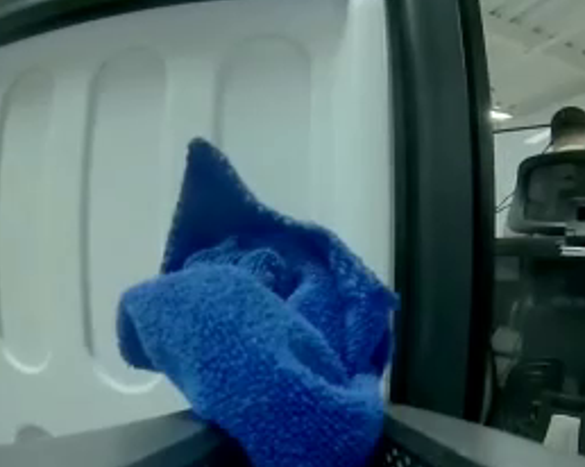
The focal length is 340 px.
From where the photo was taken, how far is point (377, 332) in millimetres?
93

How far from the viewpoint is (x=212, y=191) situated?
0.329 feet

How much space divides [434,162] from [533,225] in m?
0.720

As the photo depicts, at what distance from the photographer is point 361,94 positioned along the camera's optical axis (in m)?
0.108

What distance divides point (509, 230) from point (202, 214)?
2.591 feet

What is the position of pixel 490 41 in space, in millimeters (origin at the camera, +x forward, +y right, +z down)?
(2404, 1655, -1625)

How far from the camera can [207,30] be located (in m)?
0.121

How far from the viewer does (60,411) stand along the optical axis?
5.24 inches

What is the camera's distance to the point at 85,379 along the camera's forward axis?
13.1 centimetres

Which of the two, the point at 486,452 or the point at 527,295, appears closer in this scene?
the point at 486,452

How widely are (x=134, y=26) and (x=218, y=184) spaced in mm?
89

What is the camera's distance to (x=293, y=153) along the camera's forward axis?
0.382ft

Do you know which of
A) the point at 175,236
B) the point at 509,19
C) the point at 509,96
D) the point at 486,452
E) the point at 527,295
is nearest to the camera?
the point at 486,452

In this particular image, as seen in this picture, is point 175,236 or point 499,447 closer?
point 499,447

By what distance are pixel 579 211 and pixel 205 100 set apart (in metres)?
0.713

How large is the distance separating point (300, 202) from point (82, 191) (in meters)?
0.091

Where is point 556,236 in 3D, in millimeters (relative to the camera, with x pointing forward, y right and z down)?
(564, 514, 7)

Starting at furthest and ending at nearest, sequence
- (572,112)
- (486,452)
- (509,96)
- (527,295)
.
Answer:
(509,96) → (572,112) → (527,295) → (486,452)

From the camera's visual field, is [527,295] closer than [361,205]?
No

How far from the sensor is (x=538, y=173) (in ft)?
2.104

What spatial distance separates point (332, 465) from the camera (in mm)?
74

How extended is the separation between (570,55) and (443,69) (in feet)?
12.131

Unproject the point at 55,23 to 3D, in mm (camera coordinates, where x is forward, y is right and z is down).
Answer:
(129, -112, -98)
